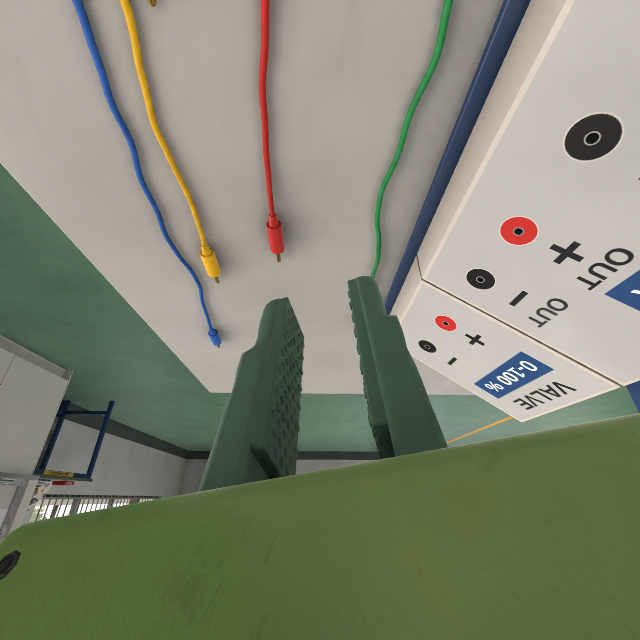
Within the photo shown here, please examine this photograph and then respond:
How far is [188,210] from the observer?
26.1cm

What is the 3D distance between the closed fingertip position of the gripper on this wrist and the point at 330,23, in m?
0.14

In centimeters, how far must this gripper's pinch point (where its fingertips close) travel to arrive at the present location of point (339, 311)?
25.8

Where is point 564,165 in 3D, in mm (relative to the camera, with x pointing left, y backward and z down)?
(-126, -164, -79)

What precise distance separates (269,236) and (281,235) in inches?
0.40

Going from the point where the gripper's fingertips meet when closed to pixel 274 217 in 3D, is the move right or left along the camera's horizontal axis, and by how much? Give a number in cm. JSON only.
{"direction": "left", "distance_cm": 3.8}

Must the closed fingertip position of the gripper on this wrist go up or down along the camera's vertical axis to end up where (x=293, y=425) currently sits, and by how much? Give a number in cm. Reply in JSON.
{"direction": "down", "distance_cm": 4.4}

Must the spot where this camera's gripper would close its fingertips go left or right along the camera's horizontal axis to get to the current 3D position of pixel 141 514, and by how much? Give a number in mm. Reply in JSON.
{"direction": "left", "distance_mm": 30}

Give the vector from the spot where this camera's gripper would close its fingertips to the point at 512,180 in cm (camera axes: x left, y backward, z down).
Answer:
(-10.9, -3.8, -6.8)

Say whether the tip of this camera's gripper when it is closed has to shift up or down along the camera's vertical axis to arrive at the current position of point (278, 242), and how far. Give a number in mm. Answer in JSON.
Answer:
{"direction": "up", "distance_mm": 55}

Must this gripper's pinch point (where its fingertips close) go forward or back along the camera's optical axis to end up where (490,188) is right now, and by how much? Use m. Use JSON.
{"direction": "forward", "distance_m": 0.048}

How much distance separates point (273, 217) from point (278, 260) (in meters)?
0.05

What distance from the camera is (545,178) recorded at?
0.568 ft

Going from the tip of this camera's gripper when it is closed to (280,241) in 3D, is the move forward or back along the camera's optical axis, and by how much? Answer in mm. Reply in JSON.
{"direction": "forward", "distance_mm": 131}

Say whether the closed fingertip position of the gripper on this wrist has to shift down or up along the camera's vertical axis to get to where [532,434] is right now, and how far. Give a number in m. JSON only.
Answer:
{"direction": "down", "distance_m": 0.028}

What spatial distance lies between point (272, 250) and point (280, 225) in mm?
28

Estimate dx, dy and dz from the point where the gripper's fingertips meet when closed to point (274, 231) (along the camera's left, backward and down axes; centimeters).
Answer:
(4.0, -11.8, -6.1)

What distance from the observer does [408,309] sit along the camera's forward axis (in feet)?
1.07

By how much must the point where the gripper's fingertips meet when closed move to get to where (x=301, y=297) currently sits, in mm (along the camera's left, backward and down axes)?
(24, -229, -15)

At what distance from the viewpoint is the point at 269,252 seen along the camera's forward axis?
306 mm
